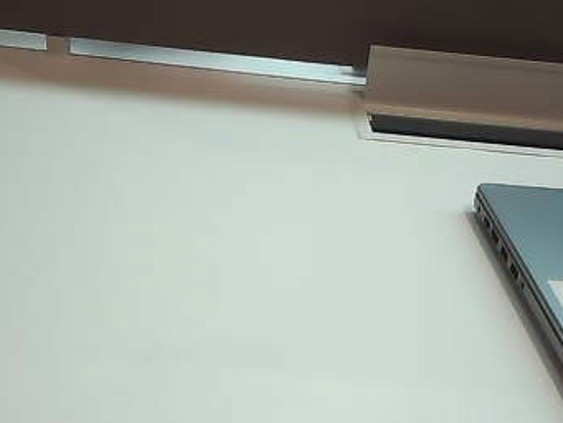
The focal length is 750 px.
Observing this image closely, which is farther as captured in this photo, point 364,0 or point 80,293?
point 364,0

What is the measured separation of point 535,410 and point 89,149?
1.243ft

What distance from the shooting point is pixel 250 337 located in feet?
1.285

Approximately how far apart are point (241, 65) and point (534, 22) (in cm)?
29.9

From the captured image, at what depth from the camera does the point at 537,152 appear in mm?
680

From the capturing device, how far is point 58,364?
0.357 m

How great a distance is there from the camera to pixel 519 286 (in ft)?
1.478

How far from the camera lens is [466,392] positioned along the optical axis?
0.371m

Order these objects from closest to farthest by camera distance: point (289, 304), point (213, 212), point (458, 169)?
point (289, 304) → point (213, 212) → point (458, 169)

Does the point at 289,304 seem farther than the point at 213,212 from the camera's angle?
No

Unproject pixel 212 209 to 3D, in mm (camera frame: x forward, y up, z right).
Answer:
(517, 2, -48)

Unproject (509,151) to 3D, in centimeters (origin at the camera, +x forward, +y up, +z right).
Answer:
(67.8, 5.4, 20.5)

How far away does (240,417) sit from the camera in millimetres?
339

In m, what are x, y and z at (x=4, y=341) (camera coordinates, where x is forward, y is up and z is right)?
(0.368, -0.064, -0.137)

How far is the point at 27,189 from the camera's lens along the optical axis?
51.3 centimetres

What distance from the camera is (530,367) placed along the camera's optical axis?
1.297 ft

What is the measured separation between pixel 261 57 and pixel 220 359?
0.463 meters

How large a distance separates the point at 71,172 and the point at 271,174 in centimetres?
14.9

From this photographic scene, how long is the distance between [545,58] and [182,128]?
0.384 m

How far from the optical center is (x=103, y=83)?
28.48 inches

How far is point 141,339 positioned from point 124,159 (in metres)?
0.226

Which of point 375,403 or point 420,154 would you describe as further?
point 420,154

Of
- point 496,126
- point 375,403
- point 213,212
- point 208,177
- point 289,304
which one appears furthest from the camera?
point 496,126
